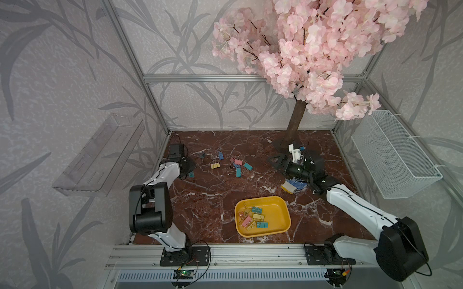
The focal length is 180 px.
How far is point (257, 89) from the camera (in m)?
1.042
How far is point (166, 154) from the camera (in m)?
1.116
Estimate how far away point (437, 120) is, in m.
0.627
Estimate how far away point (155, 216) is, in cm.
47.1
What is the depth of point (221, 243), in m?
0.788
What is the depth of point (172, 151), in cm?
75.1
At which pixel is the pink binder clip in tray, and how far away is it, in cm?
(248, 219), 82.4 cm
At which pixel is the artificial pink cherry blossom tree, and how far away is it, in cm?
(297, 50), 48.1 cm
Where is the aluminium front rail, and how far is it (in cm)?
(260, 256), 76.5 cm
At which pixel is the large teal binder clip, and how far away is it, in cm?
(246, 165), 104.3 cm
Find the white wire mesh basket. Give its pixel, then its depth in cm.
(404, 170), 61.0 cm
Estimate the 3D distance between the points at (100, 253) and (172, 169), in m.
0.488
